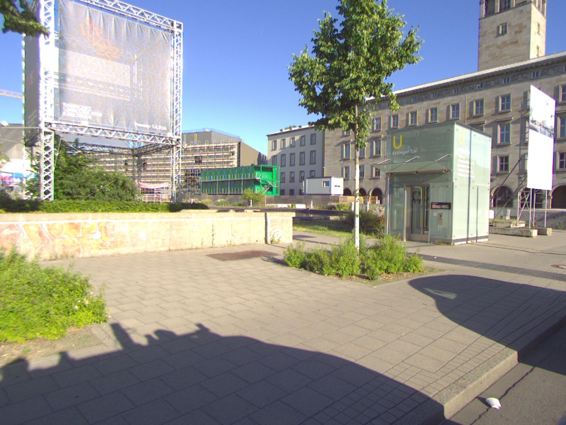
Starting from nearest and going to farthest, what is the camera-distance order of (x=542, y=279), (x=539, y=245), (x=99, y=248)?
(x=542, y=279) → (x=99, y=248) → (x=539, y=245)

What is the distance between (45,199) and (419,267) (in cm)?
1177

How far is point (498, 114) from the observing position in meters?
53.0

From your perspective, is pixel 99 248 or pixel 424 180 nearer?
pixel 99 248

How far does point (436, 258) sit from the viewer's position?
960 cm

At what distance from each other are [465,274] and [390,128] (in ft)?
28.2

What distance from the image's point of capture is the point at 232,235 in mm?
10735

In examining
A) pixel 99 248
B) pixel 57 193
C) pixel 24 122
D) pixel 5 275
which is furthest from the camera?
pixel 24 122

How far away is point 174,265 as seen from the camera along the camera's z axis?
7.60 meters

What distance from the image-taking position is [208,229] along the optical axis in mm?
10200

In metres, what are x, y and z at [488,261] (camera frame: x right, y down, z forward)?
(5.05, 1.15, 9.22)

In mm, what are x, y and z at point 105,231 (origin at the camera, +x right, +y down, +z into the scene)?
(-3976, 413, 8526)

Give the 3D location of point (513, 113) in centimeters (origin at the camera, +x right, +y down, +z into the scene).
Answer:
(3197, -1324, 5165)

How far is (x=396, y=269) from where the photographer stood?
24.8 ft

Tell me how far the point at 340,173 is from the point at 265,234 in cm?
6535

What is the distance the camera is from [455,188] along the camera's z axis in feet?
43.0

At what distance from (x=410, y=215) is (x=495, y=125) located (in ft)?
156

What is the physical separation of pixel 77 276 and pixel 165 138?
11.7 metres

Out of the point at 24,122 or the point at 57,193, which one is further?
the point at 24,122

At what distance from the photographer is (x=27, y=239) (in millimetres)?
7577

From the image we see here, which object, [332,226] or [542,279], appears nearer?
[542,279]

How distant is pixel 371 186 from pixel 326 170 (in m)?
11.9

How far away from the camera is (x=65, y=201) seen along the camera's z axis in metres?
12.9
